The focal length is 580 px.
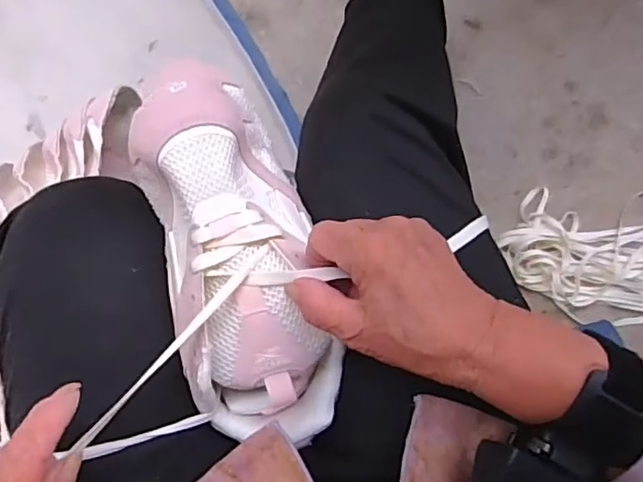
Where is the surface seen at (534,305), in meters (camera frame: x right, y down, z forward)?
(0.277, 0.084, 0.756)

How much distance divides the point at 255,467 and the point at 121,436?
8.0cm

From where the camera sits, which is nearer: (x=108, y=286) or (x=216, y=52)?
(x=108, y=286)

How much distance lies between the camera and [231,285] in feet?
1.078

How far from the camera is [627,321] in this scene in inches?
30.16

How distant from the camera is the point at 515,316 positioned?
0.291m

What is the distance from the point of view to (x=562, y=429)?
0.917ft

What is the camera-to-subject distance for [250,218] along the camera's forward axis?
1.115ft

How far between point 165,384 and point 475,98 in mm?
574

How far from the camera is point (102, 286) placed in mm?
348

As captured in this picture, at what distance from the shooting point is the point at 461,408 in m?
0.334

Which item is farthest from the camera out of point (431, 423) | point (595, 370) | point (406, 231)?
point (431, 423)

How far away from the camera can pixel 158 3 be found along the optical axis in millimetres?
724

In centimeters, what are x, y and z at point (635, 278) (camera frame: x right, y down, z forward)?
(40.7, 4.9, 75.5)

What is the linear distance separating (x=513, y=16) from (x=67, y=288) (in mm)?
654

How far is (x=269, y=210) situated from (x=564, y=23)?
59.6cm

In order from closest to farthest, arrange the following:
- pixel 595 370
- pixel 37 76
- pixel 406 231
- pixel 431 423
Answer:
pixel 595 370
pixel 406 231
pixel 431 423
pixel 37 76

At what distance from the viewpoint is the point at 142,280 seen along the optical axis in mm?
360

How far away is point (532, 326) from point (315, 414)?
151mm

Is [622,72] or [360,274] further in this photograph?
[622,72]

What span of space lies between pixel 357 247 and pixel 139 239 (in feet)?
0.492

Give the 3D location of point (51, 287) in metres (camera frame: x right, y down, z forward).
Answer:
(-0.157, 0.027, 0.339)

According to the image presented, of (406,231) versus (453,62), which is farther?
(453,62)
